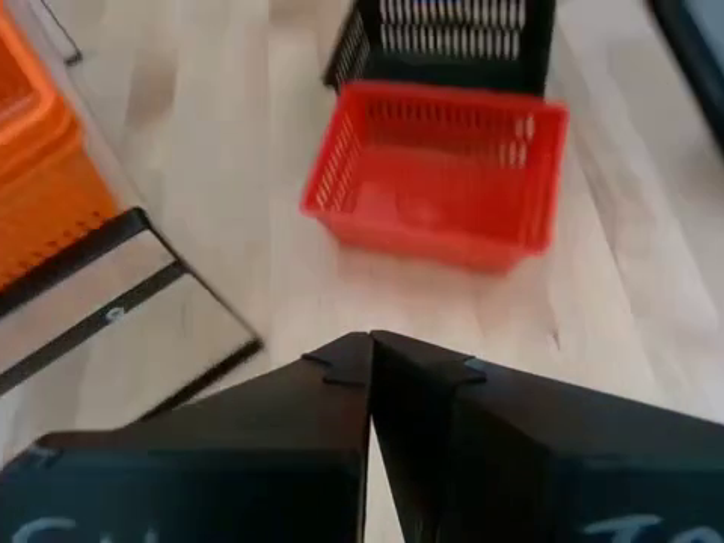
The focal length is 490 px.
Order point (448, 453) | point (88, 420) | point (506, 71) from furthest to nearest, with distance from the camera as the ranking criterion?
point (506, 71) → point (88, 420) → point (448, 453)

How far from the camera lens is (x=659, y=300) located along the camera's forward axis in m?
0.34

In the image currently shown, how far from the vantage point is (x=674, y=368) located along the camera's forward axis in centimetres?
32.0

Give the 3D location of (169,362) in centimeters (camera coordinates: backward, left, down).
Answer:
(-33.7, 13.8, 6.5)

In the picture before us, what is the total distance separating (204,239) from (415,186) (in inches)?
6.74

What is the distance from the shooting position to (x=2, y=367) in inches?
7.29

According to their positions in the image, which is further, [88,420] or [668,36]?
[668,36]

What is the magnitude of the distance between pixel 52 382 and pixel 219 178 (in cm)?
20.4

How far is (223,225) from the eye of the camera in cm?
38.7

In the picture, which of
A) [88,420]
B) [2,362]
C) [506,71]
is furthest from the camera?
[506,71]

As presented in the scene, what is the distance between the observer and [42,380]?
1.099ft

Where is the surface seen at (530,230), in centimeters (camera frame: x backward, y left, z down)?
(-32.1, -10.6, -2.6)

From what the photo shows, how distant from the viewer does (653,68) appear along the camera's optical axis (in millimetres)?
411

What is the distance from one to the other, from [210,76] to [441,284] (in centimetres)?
30.1

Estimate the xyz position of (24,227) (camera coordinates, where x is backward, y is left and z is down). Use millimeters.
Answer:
(-167, 123, -16)

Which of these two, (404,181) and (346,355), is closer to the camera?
(346,355)

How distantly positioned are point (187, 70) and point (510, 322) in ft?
1.24

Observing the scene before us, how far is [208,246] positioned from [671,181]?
34.5 centimetres

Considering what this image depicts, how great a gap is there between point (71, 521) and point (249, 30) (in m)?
0.52

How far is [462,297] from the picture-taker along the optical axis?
13.77 inches

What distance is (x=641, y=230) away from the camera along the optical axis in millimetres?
354

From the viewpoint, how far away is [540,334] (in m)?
0.34
